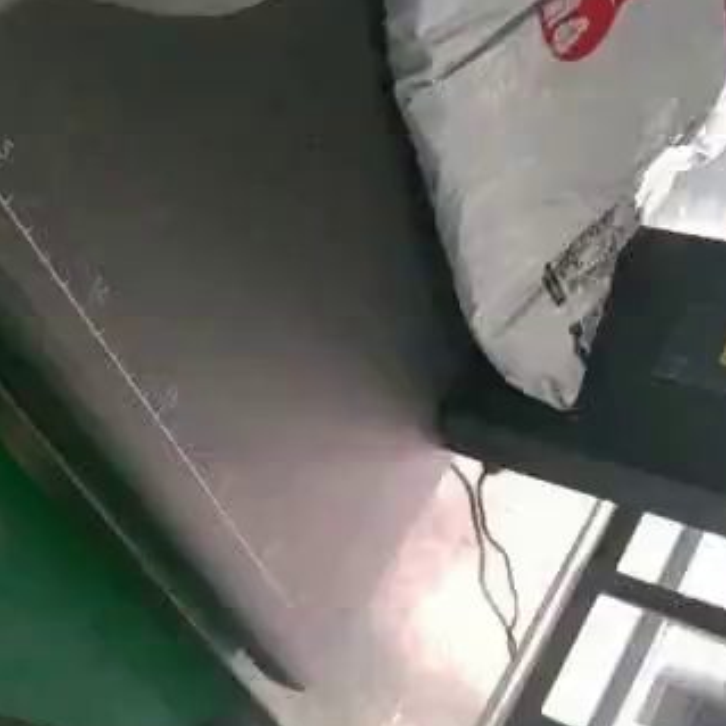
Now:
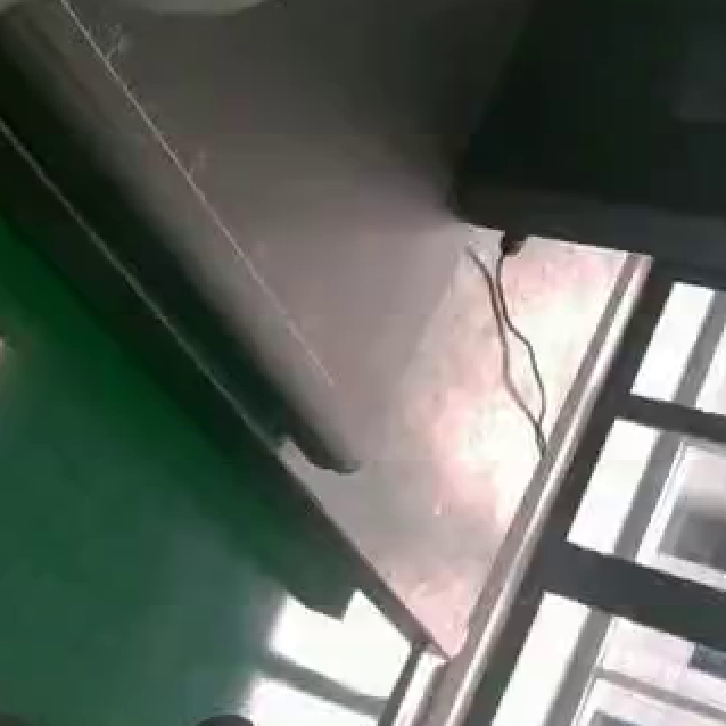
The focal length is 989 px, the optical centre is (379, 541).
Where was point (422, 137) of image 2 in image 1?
[407, 371]
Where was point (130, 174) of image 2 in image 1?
[97, 413]
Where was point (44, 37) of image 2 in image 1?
[21, 289]
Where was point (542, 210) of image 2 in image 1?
[524, 454]
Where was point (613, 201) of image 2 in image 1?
[594, 456]
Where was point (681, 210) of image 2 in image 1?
[660, 473]
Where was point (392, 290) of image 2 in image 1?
[364, 514]
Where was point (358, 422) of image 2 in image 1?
[316, 638]
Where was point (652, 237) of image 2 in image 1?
[629, 489]
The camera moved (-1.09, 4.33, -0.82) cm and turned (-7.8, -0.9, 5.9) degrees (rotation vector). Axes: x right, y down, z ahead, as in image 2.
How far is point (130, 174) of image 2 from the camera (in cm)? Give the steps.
In image 1: (97, 413)
Lens distortion: small
Without the rotation = (97, 413) rotated by (7.8, 0.9, -5.9) degrees = (88, 304)
Shift in y = 304 - 174 = 130 px
Pixels from centre = 304 - 541 = -237 px
Depth = (focal length * move down - pixels from centre * move ahead) / shift = (989 * 4.33 - (-237) * (-0.82)) / 130 = (4282.37 - 194.34) / 130 = 4088.03 / 130 = 31.4 cm
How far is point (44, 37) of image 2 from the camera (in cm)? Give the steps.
In image 1: (21, 289)
Lens distortion: small
Without the rotation = (21, 289) rotated by (7.8, 0.9, -5.9) degrees = (-8, 181)
Shift in y = 181 - 37 = 144 px
Pixels from centre = 181 - 541 = -360 px
Depth = (focal length * move down - pixels from centre * move ahead) / shift = (989 * 4.33 - (-360) * (-0.82)) / 144 = (4282.37 - 295.2) / 144 = 3987.17 / 144 = 27.7 cm
